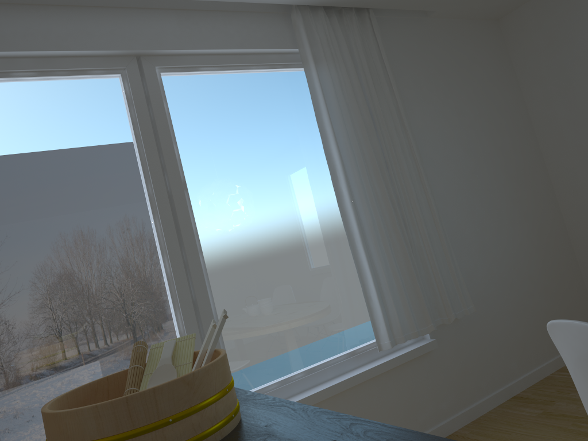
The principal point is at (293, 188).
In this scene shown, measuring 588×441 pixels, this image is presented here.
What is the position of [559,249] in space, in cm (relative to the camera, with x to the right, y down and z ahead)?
(205, 47, 393)

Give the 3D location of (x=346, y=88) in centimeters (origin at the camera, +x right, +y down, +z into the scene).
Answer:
(33, -62, 316)

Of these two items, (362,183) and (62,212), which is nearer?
(62,212)

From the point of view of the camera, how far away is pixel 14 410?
6.82ft

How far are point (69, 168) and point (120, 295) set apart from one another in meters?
0.65

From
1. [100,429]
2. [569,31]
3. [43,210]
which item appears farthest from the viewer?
[569,31]

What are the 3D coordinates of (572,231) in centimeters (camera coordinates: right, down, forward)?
(220, 34, 400)

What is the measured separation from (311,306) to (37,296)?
4.57 ft

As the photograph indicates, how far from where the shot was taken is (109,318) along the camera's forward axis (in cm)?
234

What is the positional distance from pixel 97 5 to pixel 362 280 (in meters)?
2.03

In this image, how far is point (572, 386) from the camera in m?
3.23

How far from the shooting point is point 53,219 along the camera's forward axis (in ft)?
7.61

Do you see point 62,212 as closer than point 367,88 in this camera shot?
Yes

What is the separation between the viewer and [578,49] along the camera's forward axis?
3.76m

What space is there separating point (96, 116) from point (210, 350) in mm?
1748

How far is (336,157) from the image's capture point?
301 centimetres

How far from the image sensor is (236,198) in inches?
110

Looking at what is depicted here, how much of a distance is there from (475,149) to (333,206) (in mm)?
1316

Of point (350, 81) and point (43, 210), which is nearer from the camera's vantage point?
point (43, 210)

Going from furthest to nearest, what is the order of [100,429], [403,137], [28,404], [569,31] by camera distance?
[569,31] > [403,137] > [28,404] > [100,429]

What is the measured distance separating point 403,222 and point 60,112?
1.98 metres

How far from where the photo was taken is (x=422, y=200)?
10.7ft

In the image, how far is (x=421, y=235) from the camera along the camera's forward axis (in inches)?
125
